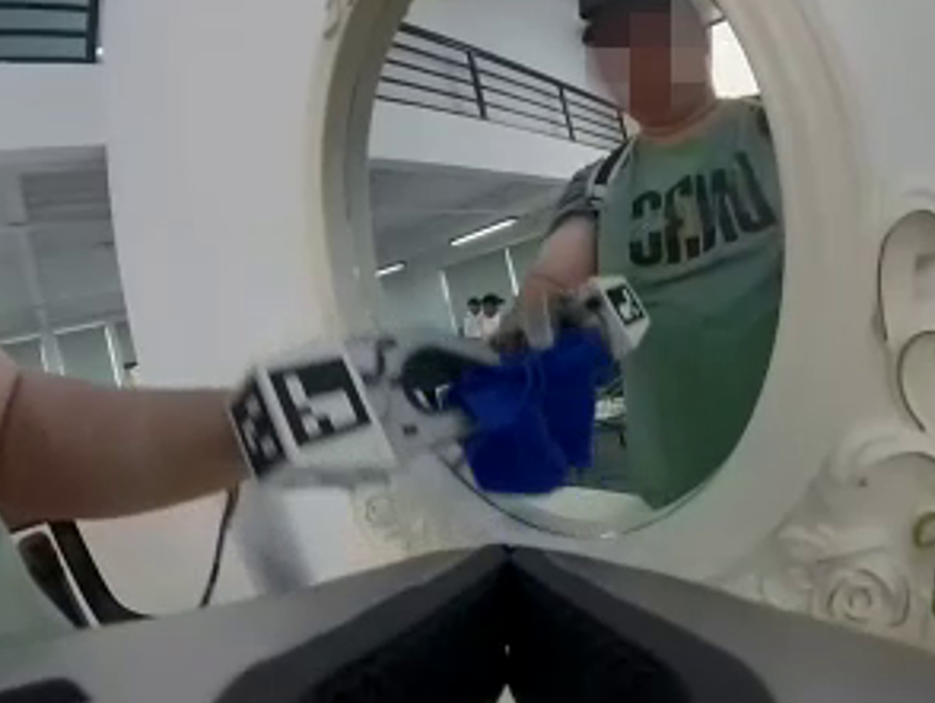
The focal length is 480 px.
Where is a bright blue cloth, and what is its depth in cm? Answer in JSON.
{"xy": [532, 402], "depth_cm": 33.8}
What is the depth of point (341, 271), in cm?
50.2
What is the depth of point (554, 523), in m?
0.400
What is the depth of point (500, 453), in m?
0.345
